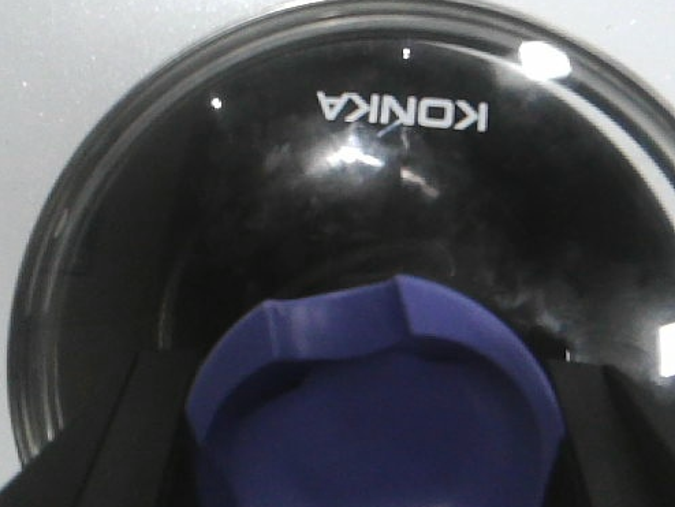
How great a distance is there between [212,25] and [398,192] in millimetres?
120

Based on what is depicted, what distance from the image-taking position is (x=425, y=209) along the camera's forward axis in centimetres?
17.9

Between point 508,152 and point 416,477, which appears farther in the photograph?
point 508,152

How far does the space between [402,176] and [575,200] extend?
1.84 inches

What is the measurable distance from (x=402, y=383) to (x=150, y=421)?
3.4cm

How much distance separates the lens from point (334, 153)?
179 millimetres

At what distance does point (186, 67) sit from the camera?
0.17 meters

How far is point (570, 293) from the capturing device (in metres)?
0.18

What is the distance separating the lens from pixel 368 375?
3.66 inches

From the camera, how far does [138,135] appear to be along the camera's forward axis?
0.17 meters

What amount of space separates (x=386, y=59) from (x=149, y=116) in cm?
6.2

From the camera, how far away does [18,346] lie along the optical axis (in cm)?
16.8

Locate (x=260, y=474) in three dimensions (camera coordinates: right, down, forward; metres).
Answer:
(-0.011, 0.031, 0.096)

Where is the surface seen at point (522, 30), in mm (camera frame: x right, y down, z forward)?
(47, -57, 170)

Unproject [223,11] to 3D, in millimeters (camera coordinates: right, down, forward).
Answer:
(-43, -91, 254)

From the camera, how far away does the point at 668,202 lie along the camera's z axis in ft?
0.56

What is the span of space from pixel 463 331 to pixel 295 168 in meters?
0.10

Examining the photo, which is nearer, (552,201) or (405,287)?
(405,287)

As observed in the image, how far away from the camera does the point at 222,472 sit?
9.4 centimetres
